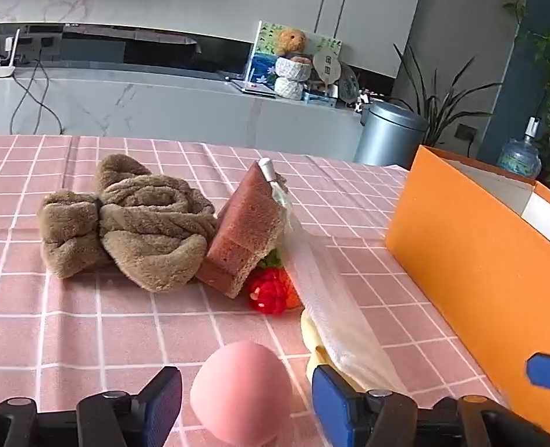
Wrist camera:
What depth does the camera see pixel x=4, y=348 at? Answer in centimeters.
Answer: approximately 21.2 centimeters
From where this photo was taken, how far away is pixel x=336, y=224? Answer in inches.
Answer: approximately 18.7 inches
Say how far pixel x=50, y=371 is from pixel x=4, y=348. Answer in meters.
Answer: approximately 0.036 meters
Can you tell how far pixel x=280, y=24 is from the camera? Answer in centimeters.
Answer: approximately 171.1 centimeters
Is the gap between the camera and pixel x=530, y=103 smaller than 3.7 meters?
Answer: yes
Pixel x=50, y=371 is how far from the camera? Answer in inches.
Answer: approximately 8.2 inches
